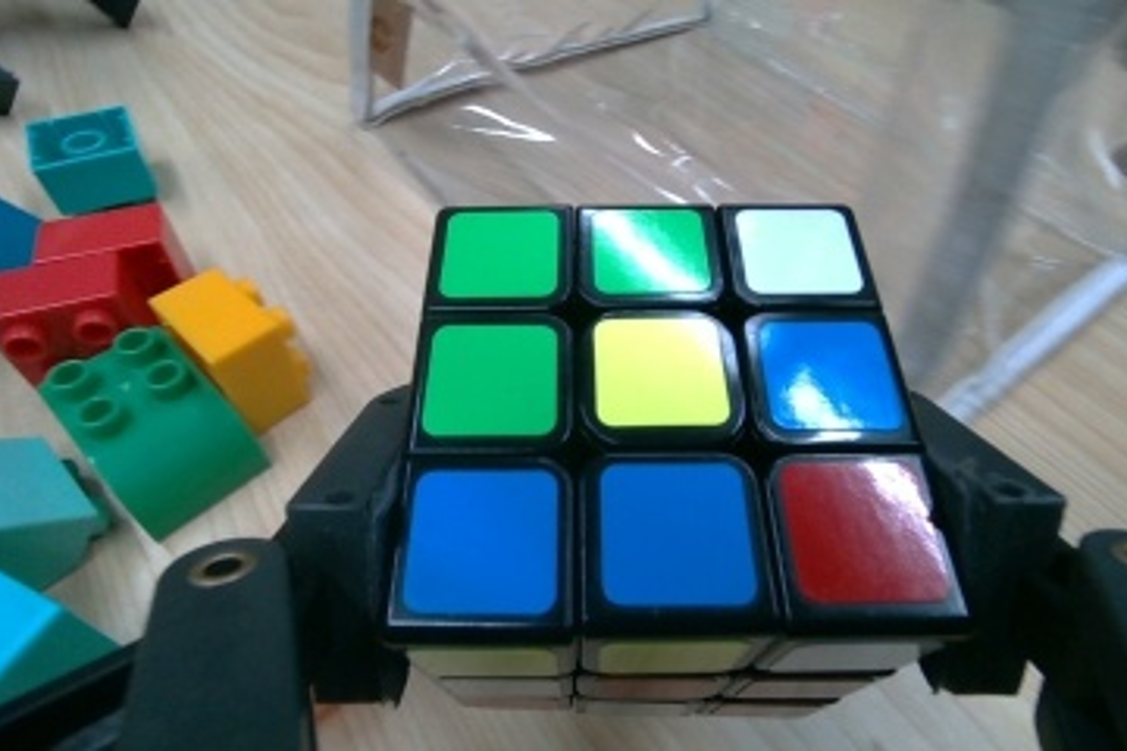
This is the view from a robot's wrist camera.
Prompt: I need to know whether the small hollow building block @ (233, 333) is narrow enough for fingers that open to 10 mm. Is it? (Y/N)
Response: N.

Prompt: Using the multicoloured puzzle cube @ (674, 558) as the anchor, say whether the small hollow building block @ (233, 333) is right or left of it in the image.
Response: Left.

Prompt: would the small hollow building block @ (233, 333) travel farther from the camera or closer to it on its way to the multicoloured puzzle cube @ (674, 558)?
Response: Closer.

